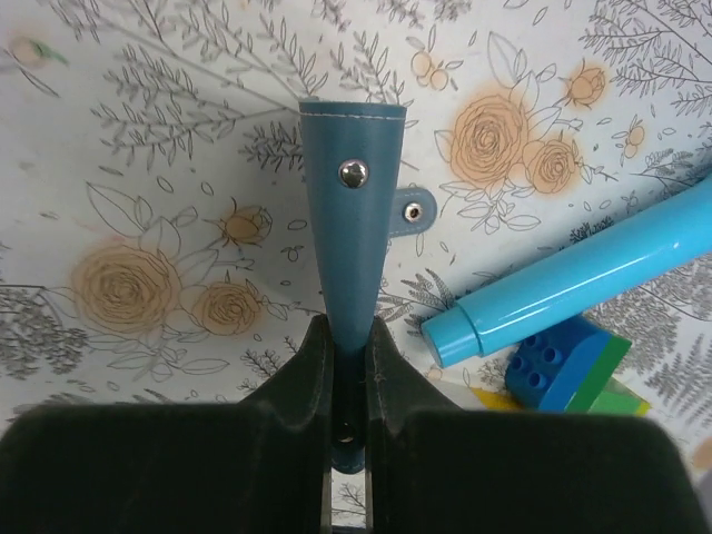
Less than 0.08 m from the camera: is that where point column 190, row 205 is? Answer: No.
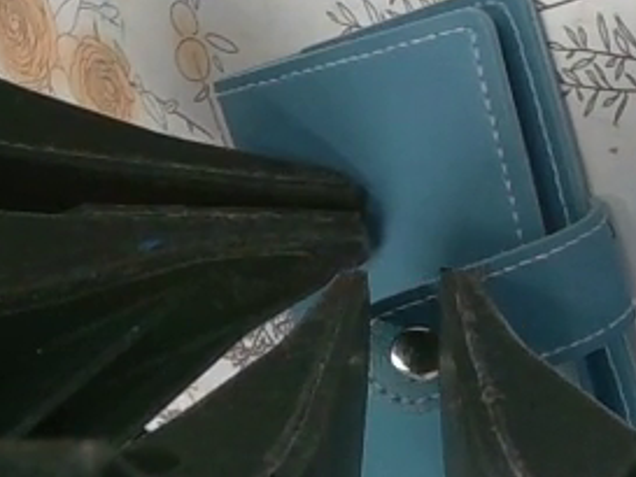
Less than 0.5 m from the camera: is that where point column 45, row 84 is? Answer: Yes.
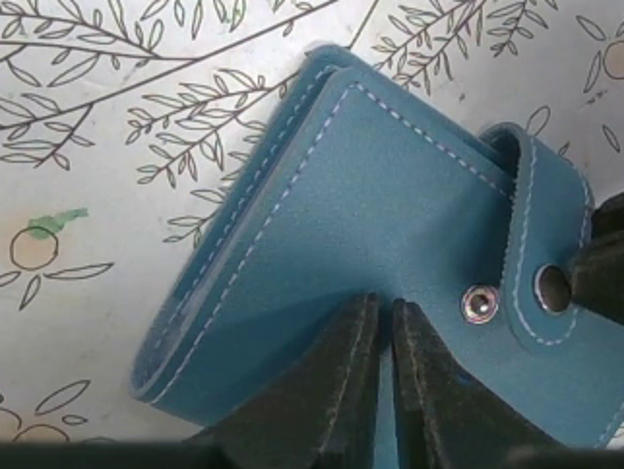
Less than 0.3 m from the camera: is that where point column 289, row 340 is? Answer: Yes.
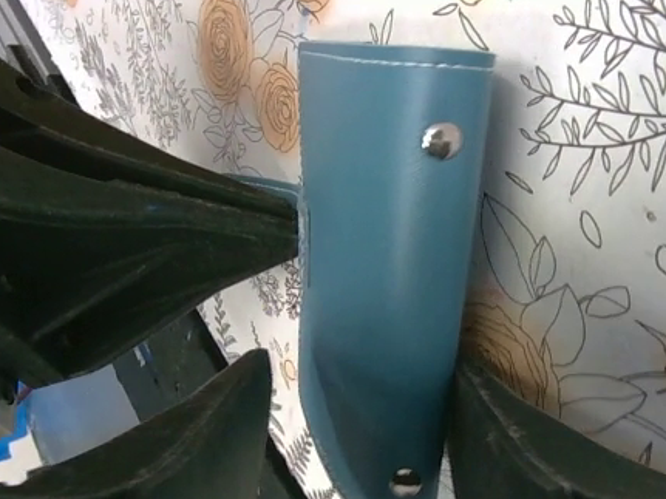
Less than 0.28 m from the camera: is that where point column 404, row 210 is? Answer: Yes.
